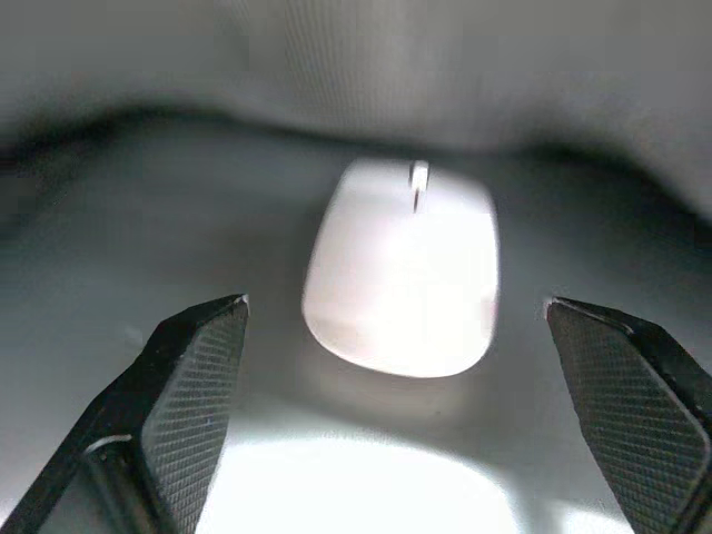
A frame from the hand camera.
For pixel (x=632, y=413) versus pixel (x=431, y=486), closer to the camera is pixel (x=632, y=413).
The distance from the camera to pixel (x=352, y=496) is 9.6 cm.
The depth of pixel (x=662, y=441) is 6.4 cm.
The z-distance from the camera to pixel (x=293, y=501) is 9.4 cm.
